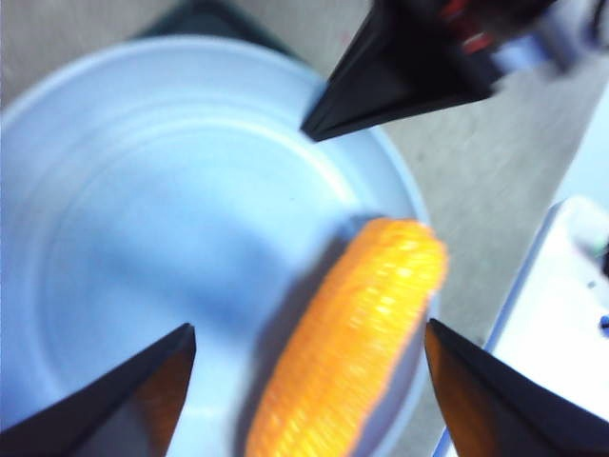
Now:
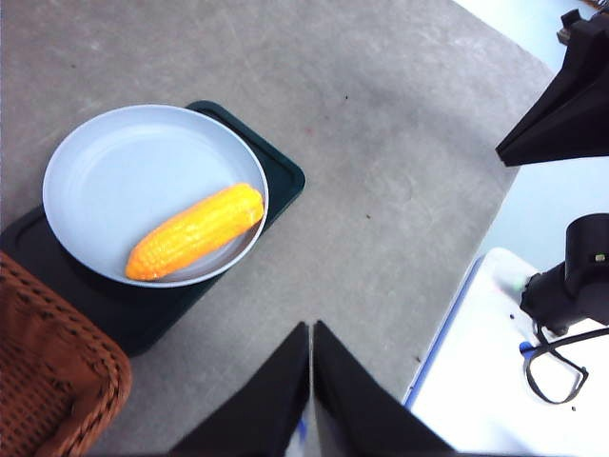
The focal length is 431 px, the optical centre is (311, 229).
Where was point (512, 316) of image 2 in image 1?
[592, 284]
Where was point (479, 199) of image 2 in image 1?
[555, 134]
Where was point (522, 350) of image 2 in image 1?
[604, 325]
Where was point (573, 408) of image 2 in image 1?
out of view
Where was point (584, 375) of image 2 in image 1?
out of view
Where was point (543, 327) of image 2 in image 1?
out of view
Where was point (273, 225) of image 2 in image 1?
hidden
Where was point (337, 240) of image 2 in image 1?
hidden
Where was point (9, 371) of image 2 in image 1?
out of view
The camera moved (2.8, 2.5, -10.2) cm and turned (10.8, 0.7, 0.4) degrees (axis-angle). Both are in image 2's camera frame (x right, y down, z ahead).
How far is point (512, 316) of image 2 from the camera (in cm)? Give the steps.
Same point in image 1: (592, 284)
Lens distortion: small
With the camera's turn undone = (592, 284) rotated by (-10.8, -0.7, -0.4) degrees = (597, 367)
Parallax in x = 597 - 512 = 85 px
Pixels from centre = 597 - 311 = 286 px
Depth = (focal length * move right - pixels from centre * move ahead) / parallax = (431 * 2.8 - 286 * (-10.2)) / 85 = (1206.8 - (-2917.2)) / 85 = 4124 / 85 = 48.5 cm
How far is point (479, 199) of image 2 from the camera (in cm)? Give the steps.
Same point in image 1: (555, 134)
Lens distortion: small
With the camera's turn undone = (555, 134) rotated by (-10.8, -0.7, -0.4) degrees = (542, 215)
Parallax in x = 542 - 479 = 63 px
Pixels from centre = 542 - 311 = 231 px
Depth = (focal length * move right - pixels from centre * move ahead) / parallax = (431 * 2.8 - 231 * (-10.2)) / 63 = (1206.8 - (-2356.2)) / 63 = 3563 / 63 = 56.6 cm
